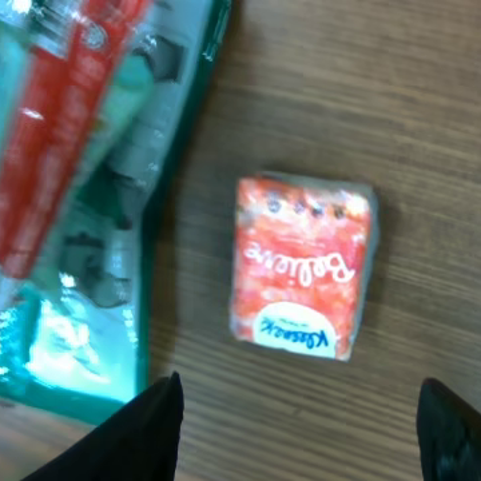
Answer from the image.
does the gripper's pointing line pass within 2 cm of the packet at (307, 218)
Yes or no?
yes

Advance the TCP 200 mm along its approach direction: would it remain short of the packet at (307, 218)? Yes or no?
no

